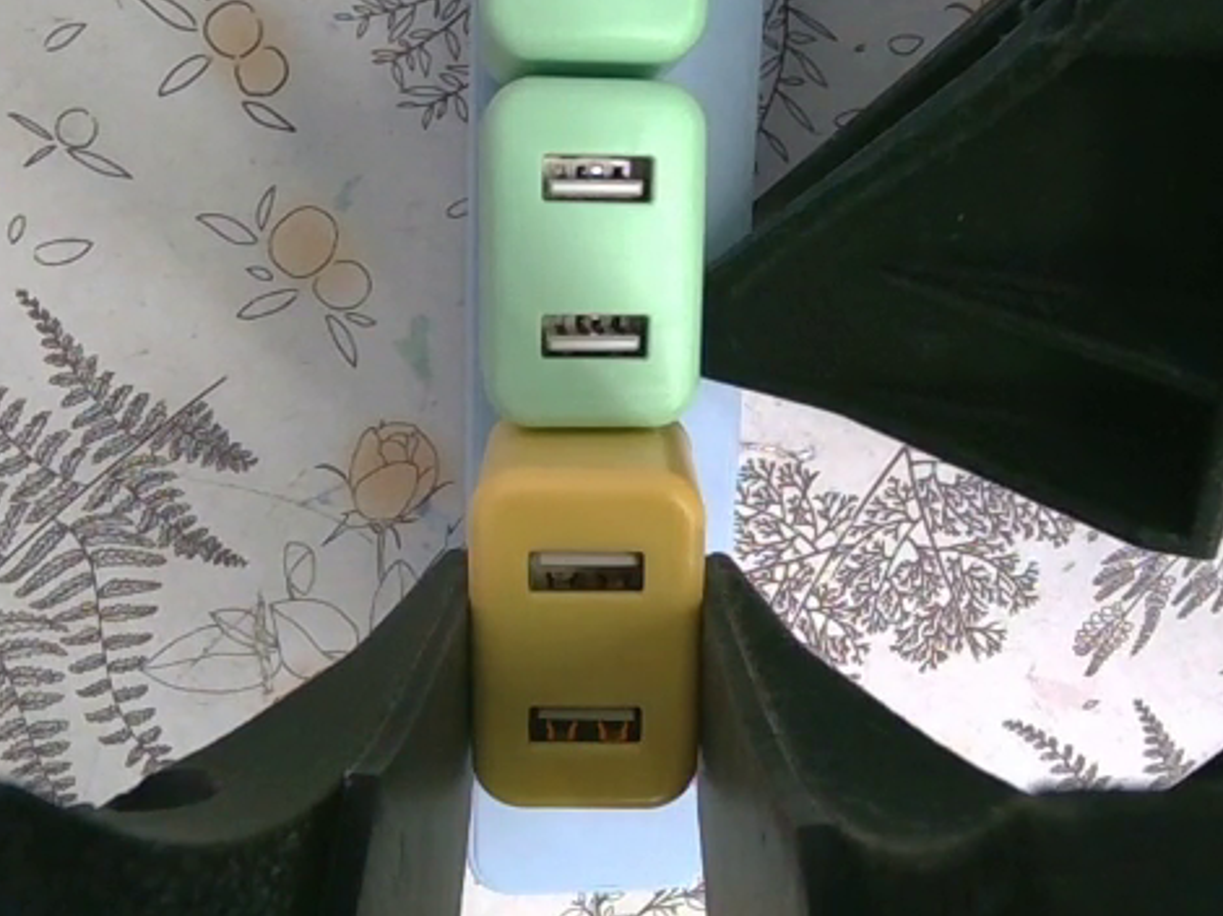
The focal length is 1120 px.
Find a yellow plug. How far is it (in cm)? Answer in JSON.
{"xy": [584, 524], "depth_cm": 11.8}
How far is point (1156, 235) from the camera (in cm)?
12.5
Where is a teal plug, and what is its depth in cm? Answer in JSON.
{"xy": [591, 141], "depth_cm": 12.5}
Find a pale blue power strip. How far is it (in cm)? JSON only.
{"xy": [545, 849], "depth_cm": 18.3}
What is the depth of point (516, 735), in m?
0.123
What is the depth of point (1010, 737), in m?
0.230
